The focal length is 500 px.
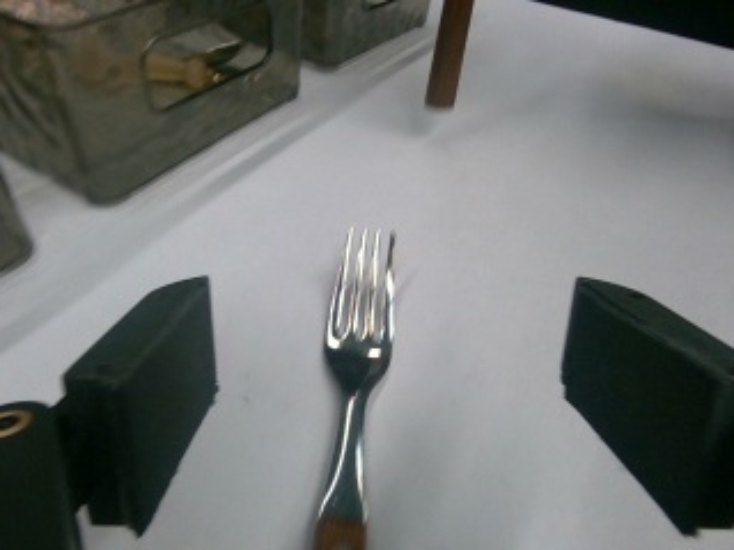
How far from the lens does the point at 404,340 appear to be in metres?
0.187

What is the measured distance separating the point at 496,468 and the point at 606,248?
13.4cm

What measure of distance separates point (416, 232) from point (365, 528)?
134 millimetres

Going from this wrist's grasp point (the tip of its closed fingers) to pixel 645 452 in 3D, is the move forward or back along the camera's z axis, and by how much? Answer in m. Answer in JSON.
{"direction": "back", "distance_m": 0.042}

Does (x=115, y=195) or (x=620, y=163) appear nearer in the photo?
(x=115, y=195)

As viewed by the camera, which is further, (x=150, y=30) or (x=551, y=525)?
(x=150, y=30)

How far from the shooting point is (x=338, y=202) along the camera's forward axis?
23.9 cm

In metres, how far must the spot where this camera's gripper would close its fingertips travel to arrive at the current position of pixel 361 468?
0.061

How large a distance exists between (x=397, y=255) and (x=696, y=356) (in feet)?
0.519

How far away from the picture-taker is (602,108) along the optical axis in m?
0.347

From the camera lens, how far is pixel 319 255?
213mm

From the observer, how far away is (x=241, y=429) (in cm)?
15.4

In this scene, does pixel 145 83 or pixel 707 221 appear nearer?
pixel 145 83

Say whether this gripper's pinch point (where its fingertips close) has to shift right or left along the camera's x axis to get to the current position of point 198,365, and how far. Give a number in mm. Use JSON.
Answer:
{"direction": "left", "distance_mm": 34}

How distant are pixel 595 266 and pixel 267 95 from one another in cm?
19.3

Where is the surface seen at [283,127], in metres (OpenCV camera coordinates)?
(-0.048, -0.084, 0.280)

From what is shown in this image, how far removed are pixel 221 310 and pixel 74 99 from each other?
0.097 meters

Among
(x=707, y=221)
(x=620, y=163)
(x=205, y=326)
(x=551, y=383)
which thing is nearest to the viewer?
(x=205, y=326)

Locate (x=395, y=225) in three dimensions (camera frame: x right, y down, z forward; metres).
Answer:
(0.013, -0.023, 0.233)

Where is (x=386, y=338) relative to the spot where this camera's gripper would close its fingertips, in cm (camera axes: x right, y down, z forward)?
(0.3, 1.6, 7.1)

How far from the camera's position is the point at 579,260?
0.764 feet

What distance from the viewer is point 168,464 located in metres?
0.077

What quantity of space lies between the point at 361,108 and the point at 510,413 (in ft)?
0.678

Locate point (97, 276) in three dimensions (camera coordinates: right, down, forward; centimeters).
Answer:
(-10.5, 0.0, 18.8)

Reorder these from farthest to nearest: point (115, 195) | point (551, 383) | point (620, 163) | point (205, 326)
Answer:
point (620, 163), point (115, 195), point (551, 383), point (205, 326)

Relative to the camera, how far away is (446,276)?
0.703ft

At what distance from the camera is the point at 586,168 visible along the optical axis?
0.289 metres
